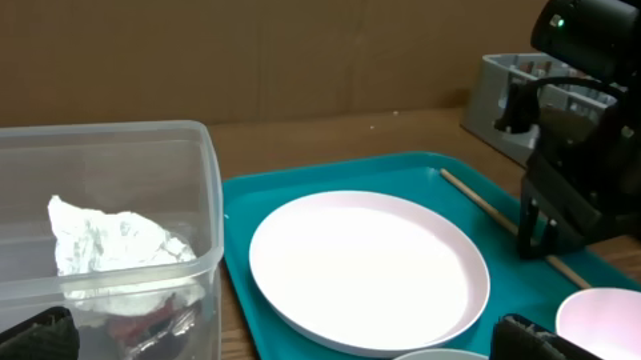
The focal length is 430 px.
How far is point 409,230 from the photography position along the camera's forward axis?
0.41 m

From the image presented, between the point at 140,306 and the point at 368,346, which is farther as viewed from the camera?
the point at 368,346

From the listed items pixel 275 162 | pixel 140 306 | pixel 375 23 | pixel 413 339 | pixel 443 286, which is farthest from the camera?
pixel 375 23

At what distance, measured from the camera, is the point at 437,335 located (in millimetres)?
308

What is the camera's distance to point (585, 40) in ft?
0.96

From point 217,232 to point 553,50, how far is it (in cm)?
26.2

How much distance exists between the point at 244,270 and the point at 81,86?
0.35 meters

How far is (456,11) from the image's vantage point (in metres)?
0.65

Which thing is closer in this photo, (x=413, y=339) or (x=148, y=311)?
(x=148, y=311)

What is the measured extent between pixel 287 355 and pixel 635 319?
0.23 metres

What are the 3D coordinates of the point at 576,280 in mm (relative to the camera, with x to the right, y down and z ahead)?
(211, 83, 374)

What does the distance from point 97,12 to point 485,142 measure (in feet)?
1.74

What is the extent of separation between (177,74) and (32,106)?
18.5 centimetres

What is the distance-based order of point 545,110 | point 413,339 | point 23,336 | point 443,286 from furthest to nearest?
point 545,110 > point 443,286 > point 413,339 > point 23,336

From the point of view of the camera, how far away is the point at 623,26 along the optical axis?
10.73 inches

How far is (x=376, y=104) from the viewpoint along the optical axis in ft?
2.24

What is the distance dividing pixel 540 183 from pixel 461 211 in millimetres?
114

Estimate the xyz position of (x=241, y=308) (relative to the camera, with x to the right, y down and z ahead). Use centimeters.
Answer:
(-5.9, 9.5, 31.7)

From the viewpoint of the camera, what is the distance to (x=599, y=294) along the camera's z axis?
11.69 inches

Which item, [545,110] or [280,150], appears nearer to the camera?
[545,110]

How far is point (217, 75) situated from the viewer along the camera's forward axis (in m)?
0.57

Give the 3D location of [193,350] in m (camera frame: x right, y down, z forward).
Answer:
(-0.072, 0.097, 0.241)

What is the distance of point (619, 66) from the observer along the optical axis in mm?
283
